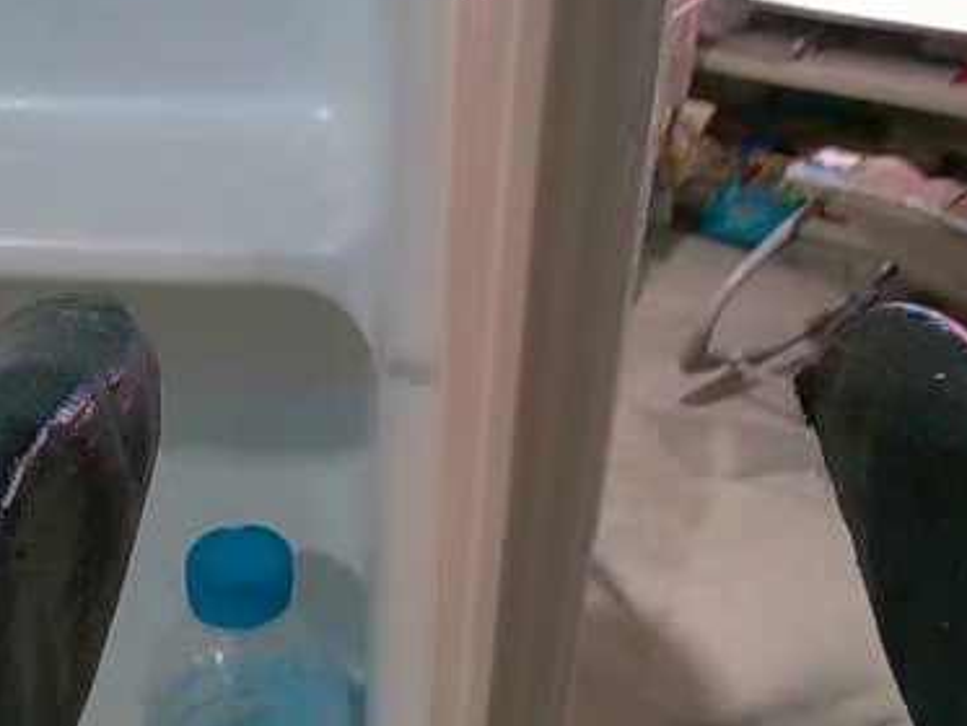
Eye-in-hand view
**Question:** Measure the width of the blue cap located at (239, 566) from the image. (in centimetres)
**Answer:** 2.9 cm

